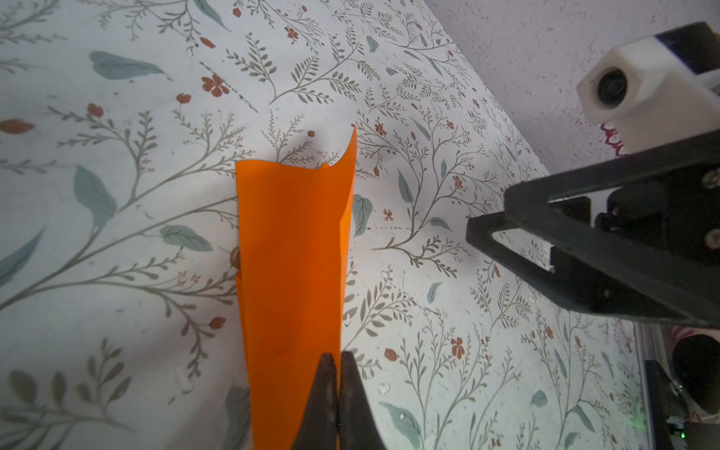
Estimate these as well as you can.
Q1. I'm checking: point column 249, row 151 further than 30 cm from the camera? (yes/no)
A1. No.

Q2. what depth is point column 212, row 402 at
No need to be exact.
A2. The camera is 10 cm from point column 212, row 402.

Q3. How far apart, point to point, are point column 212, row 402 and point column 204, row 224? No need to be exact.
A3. My estimate is 8 cm.

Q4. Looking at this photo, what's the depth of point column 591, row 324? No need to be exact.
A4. 31 cm, roughly.

